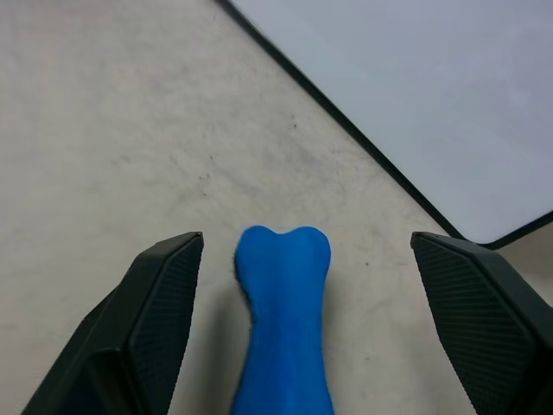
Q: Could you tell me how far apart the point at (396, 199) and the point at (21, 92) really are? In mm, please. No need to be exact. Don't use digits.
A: One hundred eighty-three millimetres
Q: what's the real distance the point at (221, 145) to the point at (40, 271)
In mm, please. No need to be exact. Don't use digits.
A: Eighty-nine millimetres
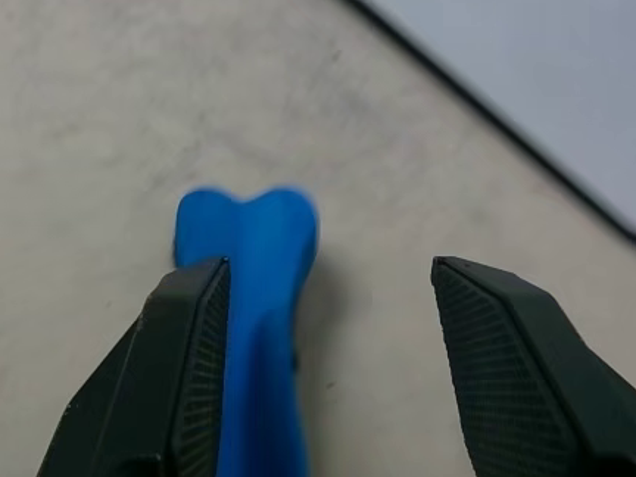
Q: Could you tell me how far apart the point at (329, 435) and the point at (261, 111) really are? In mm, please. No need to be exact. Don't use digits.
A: Ninety-nine millimetres
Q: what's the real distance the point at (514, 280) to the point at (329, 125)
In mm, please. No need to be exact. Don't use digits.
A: One hundred five millimetres
